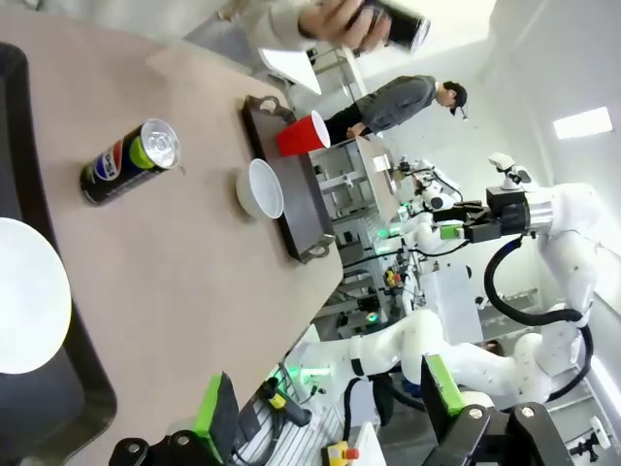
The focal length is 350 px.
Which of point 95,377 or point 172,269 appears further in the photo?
point 172,269

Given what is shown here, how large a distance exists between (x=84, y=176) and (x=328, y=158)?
8.840 feet

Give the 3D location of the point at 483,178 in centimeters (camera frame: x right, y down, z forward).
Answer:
(225.2, -77.7, 394.5)

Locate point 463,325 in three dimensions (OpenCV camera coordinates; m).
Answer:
(1.119, 0.592, 2.235)

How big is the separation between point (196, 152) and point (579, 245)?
734mm

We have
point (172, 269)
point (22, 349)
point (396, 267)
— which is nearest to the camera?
point (22, 349)

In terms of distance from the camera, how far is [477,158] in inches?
154.35

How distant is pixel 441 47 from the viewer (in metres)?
3.48

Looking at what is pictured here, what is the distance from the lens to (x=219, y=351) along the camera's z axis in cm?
55.1

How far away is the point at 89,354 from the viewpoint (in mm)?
277

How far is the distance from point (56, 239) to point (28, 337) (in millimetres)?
112

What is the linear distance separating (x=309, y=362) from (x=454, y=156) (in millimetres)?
3779

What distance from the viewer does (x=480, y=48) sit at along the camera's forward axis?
340.5 cm

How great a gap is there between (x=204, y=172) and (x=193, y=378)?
0.36 meters

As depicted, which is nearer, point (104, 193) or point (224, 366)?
point (104, 193)

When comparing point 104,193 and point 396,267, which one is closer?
point 104,193

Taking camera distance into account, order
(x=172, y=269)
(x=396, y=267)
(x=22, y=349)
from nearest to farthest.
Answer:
(x=22, y=349), (x=172, y=269), (x=396, y=267)

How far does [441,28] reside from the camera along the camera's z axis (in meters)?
3.36

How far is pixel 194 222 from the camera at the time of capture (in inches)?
22.49

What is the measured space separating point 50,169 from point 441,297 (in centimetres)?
245.4

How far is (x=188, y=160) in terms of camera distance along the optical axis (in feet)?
1.92

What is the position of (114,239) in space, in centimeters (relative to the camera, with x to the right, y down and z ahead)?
(-22.7, -0.2, 38.5)

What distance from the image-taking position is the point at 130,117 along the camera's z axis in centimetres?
45.2
